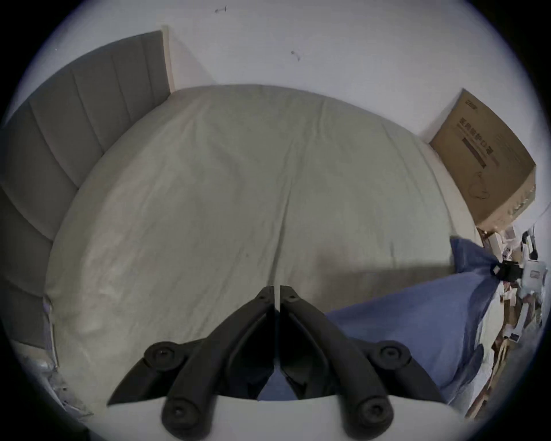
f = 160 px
Operator: Farther one, point <386, 148> or point <160, 158>?
Robot: Point <386, 148> sits farther back.
Operator: At what distance from the camera does point <259, 232> appear?
Robot: That's 8.5 inches.
Operator: Guess how far point <196, 94> is from the lens.
Robot: About 19.0 inches from the camera.
Operator: Of the two, point <374, 101> and point <163, 211>, which is closest to the camera?
Robot: Point <163, 211> is nearer the lens.
Operator: Guess how far point <250, 190> is from the lens.
Robot: Its depth is about 9.9 inches.
